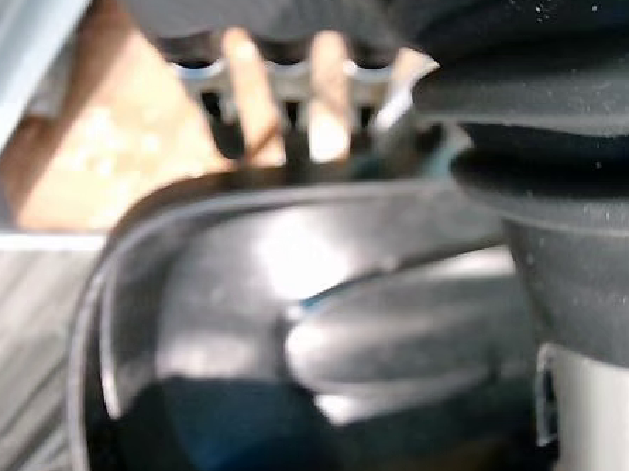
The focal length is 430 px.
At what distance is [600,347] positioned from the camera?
0.071 metres

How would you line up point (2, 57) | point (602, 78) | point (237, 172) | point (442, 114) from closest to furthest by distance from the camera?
point (602, 78) → point (442, 114) → point (237, 172) → point (2, 57)

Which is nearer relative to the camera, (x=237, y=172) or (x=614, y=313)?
(x=614, y=313)

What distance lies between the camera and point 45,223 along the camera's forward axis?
370 millimetres

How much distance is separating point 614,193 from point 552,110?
14 millimetres

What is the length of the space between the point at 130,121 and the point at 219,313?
0.210 meters

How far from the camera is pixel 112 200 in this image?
395 mm

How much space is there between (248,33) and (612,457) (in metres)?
0.118

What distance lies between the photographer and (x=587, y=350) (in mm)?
74

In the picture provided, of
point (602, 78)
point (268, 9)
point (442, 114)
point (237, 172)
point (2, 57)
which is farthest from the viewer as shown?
point (2, 57)

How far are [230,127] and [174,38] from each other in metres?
0.079

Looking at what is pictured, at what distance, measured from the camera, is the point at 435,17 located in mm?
68

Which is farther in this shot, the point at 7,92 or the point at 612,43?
the point at 7,92

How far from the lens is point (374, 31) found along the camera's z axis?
0.103m

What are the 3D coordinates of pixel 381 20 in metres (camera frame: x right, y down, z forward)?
(0.013, -0.043, 0.088)

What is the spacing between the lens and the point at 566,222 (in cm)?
6.1

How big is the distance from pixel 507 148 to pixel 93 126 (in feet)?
1.056

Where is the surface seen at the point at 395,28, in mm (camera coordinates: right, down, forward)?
(15, -38, 80)

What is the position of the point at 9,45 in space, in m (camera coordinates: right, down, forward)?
(-0.182, -0.113, 0.259)

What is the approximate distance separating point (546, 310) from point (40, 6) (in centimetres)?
30.4

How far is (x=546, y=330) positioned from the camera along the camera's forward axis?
0.082 m

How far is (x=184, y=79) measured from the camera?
152mm

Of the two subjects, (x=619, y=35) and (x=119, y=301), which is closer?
(x=619, y=35)
